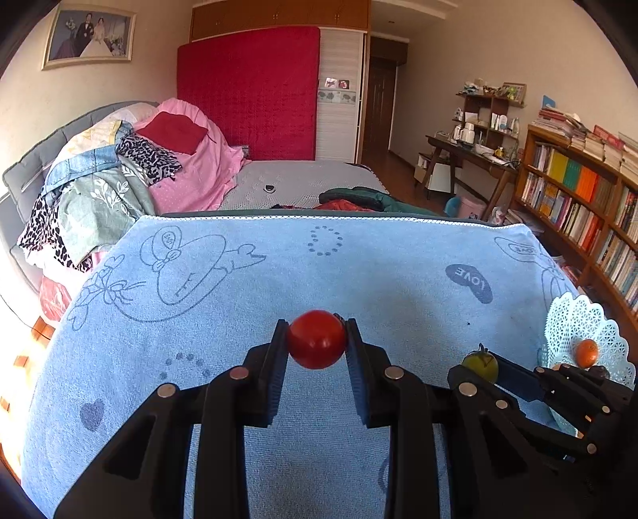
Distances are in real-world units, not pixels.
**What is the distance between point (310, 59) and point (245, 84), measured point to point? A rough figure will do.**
79 centimeters

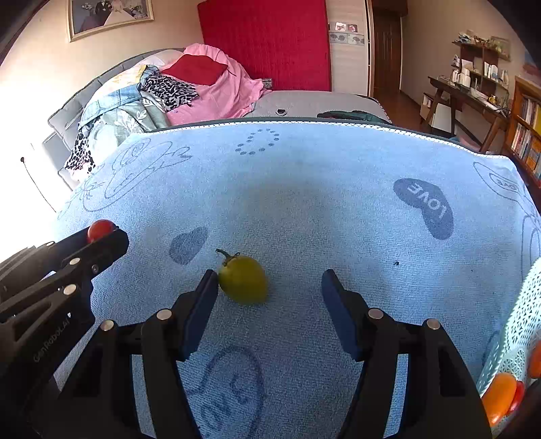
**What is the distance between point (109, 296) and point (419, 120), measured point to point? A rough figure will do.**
334 centimeters

